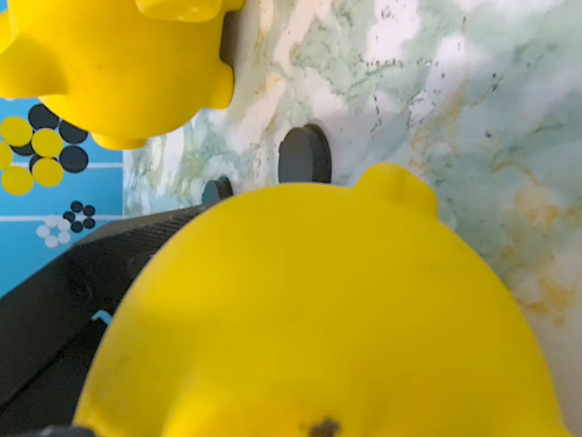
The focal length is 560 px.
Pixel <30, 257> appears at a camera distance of 64.6 cm.
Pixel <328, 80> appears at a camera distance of 22.1 cm.
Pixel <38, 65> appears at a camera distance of 27.2 cm.
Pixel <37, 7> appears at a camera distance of 26.5 cm.
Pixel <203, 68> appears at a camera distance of 29.7 cm.
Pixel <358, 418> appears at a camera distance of 7.2 cm.
